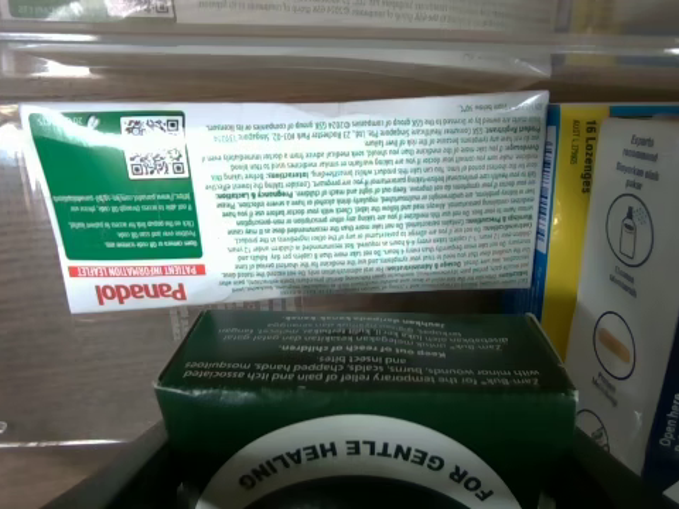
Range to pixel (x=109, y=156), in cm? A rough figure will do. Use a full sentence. The camera is separated from pixel (x=109, y=156) by 11 cm.
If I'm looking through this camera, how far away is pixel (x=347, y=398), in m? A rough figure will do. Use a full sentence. Pixel (x=347, y=398) lies at roughly 0.07 m from the camera.
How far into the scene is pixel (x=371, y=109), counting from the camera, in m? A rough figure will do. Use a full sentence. Pixel (x=371, y=109) lies at roughly 0.10 m from the camera.
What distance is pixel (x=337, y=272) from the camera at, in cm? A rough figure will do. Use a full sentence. Looking through the camera, pixel (x=337, y=272) is about 12 cm away.
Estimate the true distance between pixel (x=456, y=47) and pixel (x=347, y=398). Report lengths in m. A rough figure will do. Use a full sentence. As the crow flies, pixel (x=456, y=47) to pixel (x=347, y=398) is 0.11 m.
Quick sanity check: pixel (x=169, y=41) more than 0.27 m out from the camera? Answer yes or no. no
